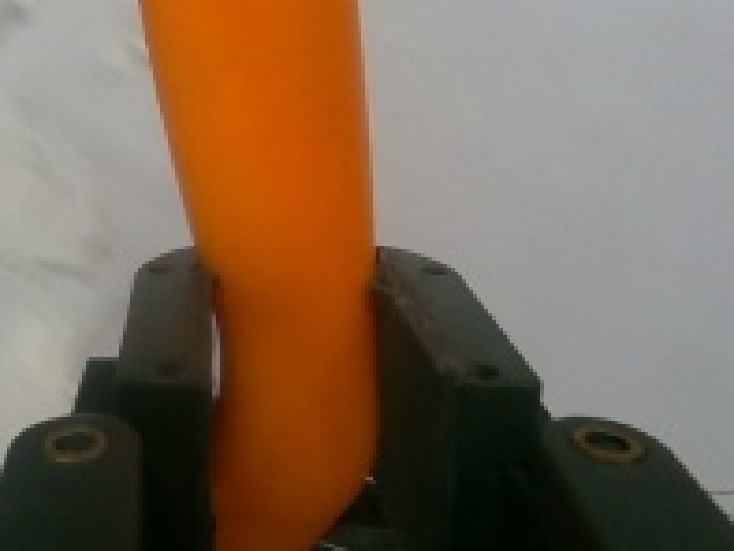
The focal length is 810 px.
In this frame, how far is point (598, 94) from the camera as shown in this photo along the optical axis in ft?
0.717

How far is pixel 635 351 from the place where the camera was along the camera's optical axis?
0.634 feet

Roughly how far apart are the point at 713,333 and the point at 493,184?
59 millimetres

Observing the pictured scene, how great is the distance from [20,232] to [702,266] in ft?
0.574

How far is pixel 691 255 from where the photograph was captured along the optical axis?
0.201 m

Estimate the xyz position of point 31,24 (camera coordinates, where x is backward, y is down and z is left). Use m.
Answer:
(-0.249, -0.083, 0.109)

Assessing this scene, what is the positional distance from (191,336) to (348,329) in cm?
2.2

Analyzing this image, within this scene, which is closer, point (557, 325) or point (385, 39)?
point (557, 325)

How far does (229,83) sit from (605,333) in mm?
132

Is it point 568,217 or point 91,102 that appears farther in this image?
point 91,102

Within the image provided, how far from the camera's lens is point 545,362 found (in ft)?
0.636

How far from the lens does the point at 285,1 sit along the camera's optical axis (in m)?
0.085

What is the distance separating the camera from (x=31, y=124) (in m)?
0.234

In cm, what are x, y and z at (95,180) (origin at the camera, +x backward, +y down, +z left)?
(-22.4, -2.7, 7.8)

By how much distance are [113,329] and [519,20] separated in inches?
5.41

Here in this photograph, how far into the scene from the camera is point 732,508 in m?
0.180

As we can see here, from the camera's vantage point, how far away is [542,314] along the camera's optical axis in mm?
198

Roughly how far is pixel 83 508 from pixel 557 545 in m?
0.038

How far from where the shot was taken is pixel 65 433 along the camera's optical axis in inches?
2.73

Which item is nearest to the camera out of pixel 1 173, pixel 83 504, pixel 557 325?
pixel 83 504

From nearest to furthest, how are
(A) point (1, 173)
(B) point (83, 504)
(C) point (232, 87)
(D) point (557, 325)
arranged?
(B) point (83, 504) → (C) point (232, 87) → (D) point (557, 325) → (A) point (1, 173)

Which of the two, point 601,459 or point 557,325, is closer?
point 601,459

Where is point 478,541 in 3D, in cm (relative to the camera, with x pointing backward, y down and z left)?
(-8.1, 2.6, -1.0)
